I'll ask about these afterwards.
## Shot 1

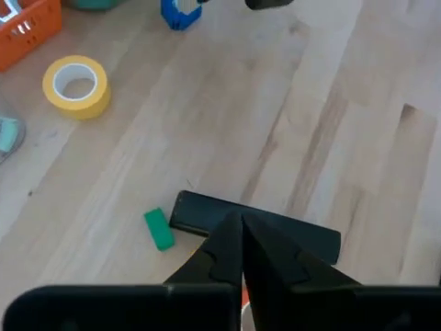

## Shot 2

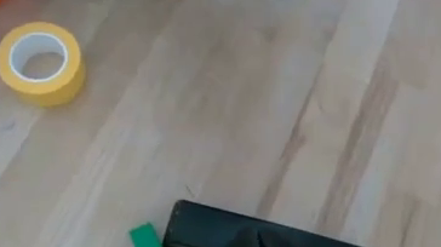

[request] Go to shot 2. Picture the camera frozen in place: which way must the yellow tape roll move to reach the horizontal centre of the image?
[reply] right
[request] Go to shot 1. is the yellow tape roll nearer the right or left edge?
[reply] left
